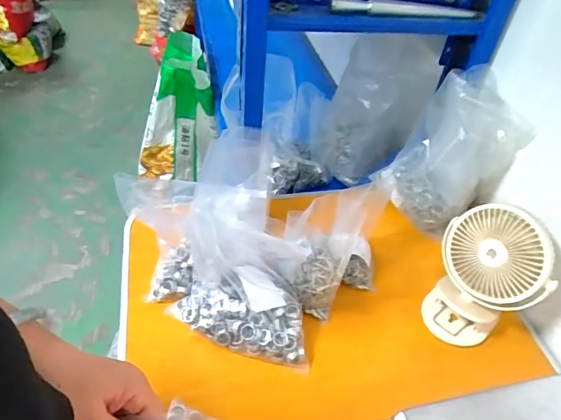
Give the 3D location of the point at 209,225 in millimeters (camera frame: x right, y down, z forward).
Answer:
(-81, 18, 488)

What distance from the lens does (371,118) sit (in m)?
0.90

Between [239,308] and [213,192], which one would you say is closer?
[213,192]

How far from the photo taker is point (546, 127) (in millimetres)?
622

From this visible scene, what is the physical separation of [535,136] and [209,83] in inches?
35.22

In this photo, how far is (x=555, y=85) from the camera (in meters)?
0.60

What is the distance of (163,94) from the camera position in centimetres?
127.2

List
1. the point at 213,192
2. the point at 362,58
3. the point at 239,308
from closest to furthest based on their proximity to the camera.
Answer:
the point at 213,192 < the point at 239,308 < the point at 362,58

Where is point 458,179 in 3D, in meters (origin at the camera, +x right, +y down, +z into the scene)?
(0.294, -0.051, 0.700)

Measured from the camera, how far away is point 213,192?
499 millimetres

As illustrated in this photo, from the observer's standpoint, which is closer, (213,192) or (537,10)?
(213,192)

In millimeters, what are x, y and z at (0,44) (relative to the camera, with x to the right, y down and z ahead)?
(-1553, -916, 2341)

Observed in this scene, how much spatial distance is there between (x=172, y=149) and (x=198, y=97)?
246 mm

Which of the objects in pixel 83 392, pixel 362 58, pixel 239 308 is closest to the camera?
pixel 83 392

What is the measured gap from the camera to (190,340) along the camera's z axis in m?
0.59

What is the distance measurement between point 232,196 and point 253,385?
0.25m

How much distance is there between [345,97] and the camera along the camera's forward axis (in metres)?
0.95

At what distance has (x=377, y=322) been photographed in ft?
2.07

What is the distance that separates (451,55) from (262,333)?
22.55 inches

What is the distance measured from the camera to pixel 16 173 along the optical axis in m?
1.81

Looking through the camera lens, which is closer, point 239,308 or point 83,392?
point 83,392

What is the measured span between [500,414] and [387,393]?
0.15m

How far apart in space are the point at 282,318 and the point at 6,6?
7.801 feet
